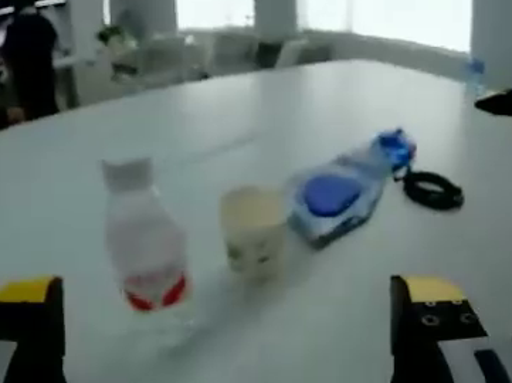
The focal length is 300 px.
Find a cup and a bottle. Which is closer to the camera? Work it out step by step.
Cup: pixel (251, 210), depth: about 27.9 cm
Bottle: pixel (145, 241), depth: about 17.2 cm
Compare the depths: 17.2 < 27.9
Closer to the camera: bottle
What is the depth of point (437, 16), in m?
1.732
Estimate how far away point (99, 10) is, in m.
5.008
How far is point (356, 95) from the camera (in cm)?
99.1
